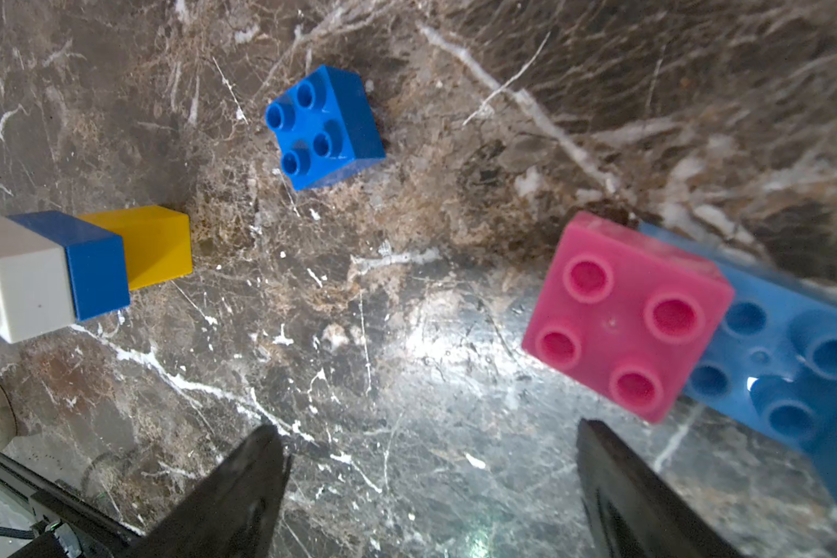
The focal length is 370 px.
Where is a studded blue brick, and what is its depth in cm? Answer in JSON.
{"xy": [319, 119], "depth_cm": 12.8}
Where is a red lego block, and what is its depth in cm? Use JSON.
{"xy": [632, 306], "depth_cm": 7.6}
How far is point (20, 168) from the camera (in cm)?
29.7
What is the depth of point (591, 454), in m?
0.088
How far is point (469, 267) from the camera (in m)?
0.134
